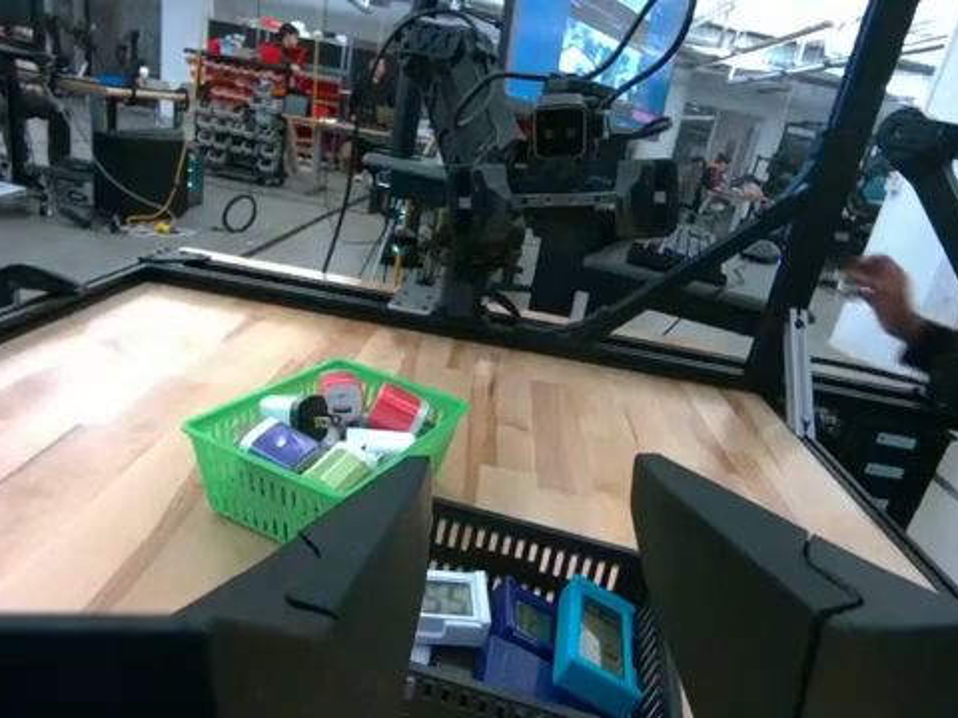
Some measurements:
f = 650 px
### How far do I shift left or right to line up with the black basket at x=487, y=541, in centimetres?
From here, 0.6 centimeters to the left.

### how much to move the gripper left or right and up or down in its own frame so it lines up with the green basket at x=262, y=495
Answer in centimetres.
The gripper should go 12.6 centimeters to the left and 12.7 centimeters down.

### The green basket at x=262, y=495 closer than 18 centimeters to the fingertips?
No

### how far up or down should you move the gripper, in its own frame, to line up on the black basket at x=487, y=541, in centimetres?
A correction of 14.2 centimeters down.

